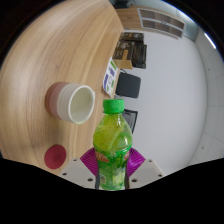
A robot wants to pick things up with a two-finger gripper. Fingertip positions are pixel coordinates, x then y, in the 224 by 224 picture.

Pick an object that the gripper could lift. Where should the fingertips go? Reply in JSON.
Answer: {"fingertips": [[67, 124], [78, 81]]}

